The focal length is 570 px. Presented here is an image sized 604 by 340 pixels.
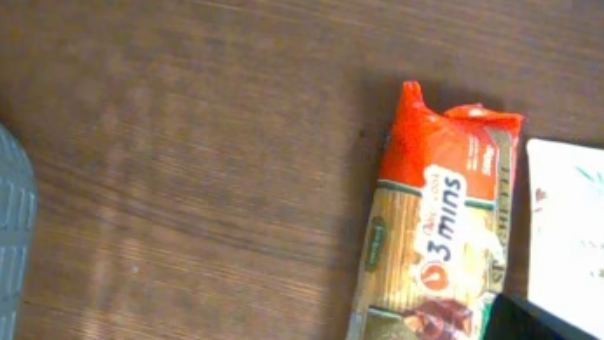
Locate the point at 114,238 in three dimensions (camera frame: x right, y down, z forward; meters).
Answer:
(-0.125, 0.046, 0.366)

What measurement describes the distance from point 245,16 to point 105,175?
150 mm

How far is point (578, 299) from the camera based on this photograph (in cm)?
37.6

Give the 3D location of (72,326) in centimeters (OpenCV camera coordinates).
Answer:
(-14.8, 10.2, 35.4)

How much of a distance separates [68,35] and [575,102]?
357 millimetres

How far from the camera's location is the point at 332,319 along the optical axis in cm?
37.6

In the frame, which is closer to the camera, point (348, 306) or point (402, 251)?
point (402, 251)

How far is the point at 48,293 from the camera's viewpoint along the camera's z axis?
356 mm

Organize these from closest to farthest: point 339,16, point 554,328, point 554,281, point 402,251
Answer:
point 554,328
point 402,251
point 554,281
point 339,16

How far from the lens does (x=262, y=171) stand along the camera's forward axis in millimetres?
385

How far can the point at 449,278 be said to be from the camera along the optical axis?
0.35m

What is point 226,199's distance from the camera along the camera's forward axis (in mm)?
379

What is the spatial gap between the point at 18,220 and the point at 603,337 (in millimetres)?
358

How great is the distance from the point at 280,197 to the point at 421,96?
111 mm

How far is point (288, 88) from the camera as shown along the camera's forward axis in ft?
1.30

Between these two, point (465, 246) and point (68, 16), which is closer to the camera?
point (465, 246)

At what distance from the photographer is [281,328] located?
0.37 metres

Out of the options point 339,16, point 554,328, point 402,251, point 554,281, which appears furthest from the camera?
point 339,16

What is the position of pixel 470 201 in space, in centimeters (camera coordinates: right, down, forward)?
(9.6, 1.8, 35.2)

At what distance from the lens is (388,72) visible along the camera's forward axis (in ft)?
1.33

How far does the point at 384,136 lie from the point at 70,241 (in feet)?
0.73

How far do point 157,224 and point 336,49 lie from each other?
173 mm

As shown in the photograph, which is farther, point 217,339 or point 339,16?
point 339,16
